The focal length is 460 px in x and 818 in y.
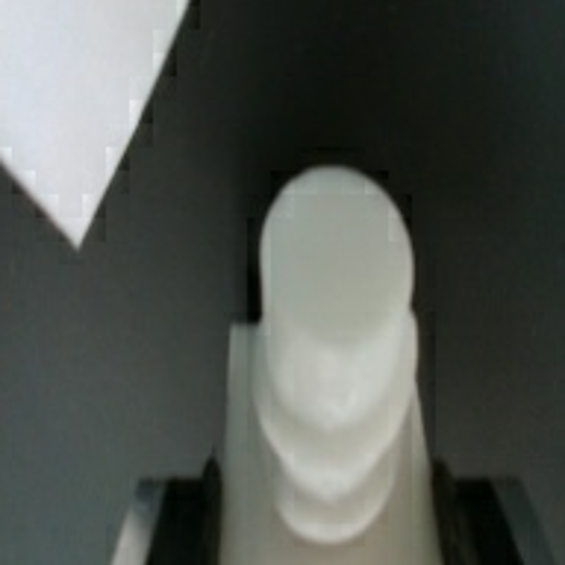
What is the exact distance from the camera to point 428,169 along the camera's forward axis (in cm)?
8.4

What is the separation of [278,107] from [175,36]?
0.064 feet

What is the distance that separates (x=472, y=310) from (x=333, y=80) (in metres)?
0.038

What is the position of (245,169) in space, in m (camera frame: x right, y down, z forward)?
(-0.007, -0.012, 0.089)

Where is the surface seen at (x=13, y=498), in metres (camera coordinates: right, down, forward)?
(-0.071, 0.032, 0.126)

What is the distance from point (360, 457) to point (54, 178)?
69 mm

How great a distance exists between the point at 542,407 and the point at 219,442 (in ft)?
0.234

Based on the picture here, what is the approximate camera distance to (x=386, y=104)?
0.267 feet

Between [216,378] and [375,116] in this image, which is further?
[216,378]

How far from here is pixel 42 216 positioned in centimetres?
9.8

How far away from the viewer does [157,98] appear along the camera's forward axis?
0.087 meters

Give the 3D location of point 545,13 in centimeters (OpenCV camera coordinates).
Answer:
(4.3, -2.5, 7.4)

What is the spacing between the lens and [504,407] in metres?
0.098

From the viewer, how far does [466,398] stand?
98 millimetres

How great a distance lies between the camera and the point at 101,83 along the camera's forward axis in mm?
87

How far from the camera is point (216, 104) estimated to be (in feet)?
0.281

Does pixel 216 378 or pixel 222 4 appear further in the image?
pixel 216 378

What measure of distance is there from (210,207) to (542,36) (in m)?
0.061

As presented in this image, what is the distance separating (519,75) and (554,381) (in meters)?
0.039

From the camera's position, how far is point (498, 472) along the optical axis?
0.103 metres
